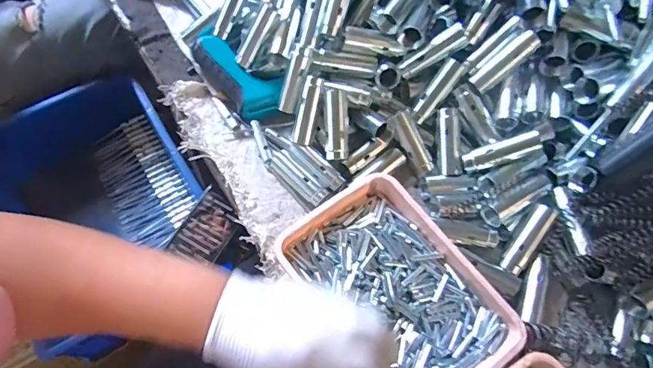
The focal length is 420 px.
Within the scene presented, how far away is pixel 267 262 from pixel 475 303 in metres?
0.196

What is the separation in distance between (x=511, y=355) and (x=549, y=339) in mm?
45

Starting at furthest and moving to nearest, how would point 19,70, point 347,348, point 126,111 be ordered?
point 126,111 > point 19,70 > point 347,348

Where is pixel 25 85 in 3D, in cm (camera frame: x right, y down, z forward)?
(-50.9, -16.5, 67.7)

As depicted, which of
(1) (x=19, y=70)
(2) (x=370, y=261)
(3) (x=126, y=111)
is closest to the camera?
(2) (x=370, y=261)

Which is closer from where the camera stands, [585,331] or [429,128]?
[585,331]

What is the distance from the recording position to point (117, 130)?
2.562ft

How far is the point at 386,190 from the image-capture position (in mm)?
431

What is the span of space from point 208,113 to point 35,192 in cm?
46.3

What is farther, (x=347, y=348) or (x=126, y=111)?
(x=126, y=111)

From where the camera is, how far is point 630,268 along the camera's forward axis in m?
0.396

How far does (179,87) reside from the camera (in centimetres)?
48.6

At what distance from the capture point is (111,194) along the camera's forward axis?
765mm

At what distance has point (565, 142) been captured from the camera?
46.6 cm

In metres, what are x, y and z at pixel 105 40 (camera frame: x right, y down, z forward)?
(-0.365, -0.234, 0.679)

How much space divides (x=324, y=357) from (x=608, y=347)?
0.962ft

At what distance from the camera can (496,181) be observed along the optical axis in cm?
43.9

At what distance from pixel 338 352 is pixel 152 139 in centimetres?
64.5

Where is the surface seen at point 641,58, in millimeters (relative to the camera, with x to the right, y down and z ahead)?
(285, -112, 433)

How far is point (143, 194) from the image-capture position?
75.8 centimetres

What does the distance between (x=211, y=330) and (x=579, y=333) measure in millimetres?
336

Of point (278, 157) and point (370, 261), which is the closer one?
point (370, 261)

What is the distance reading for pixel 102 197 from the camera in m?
0.773
